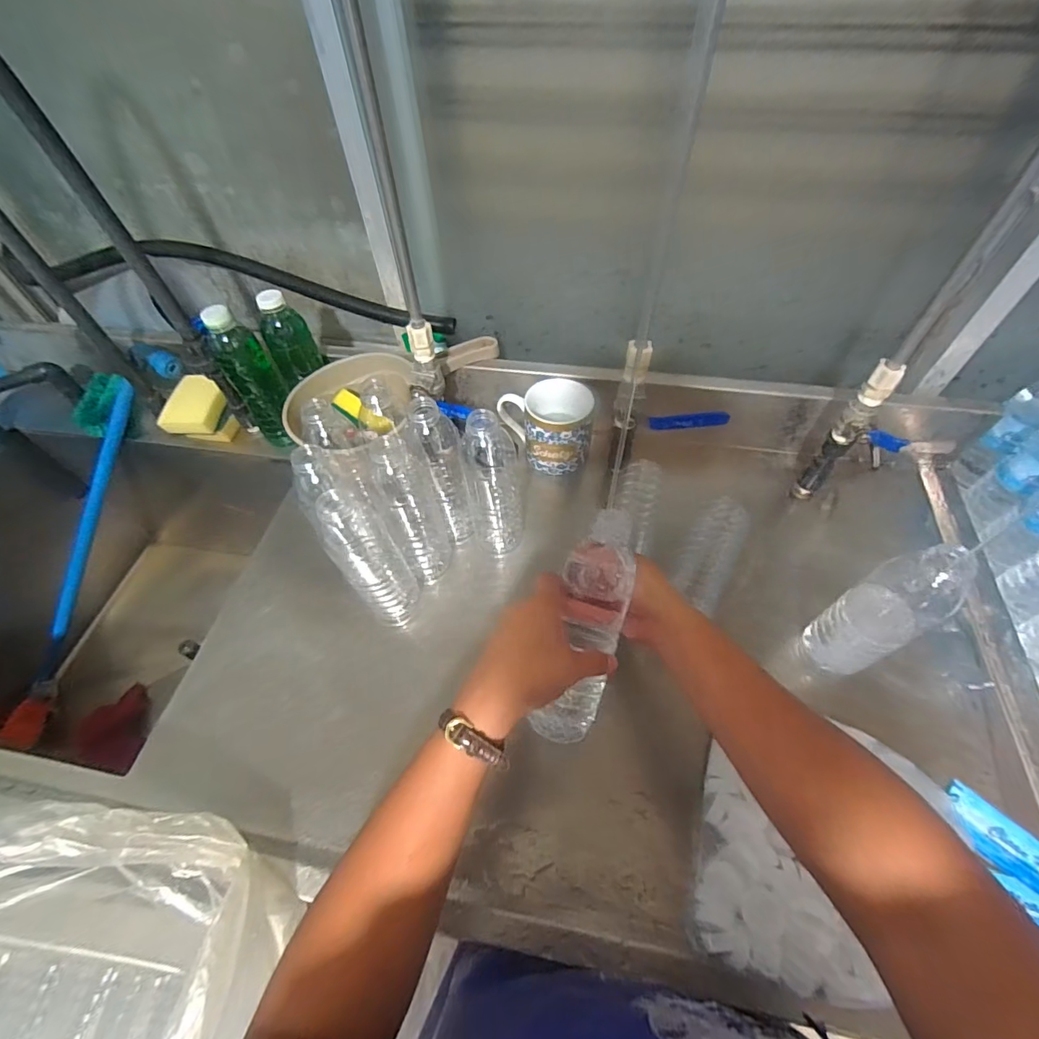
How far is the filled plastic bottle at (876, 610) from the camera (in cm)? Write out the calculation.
Endpoints: (799, 654), (974, 550)
Actual size ≈ 18.9 cm
Size in pixels = √((974 - 799)² + (654 - 550)²) = 204 px
Focal length ≈ 490 px
Depth = focal length × actual size / size in pixels = 490 × 18.9 / 204 = 45.4 cm
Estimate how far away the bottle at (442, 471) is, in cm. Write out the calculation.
Endpoints: (417, 394), (469, 540)
Actual size ≈ 17.6 cm
Size in pixels = √((469 - 417)² + (540 - 394)²) = 155 px
Depth = focal length × actual size / size in pixels = 490 × 17.6 / 155 = 55.6 cm
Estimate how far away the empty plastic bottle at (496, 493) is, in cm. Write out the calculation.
Endpoints: (484, 409), (503, 559)
Actual size ≈ 17.5 cm
Size in pixels = √((503 - 484)² + (559 - 409)²) = 151 px
Depth = focal length × actual size / size in pixels = 490 × 17.5 / 151 = 56.8 cm
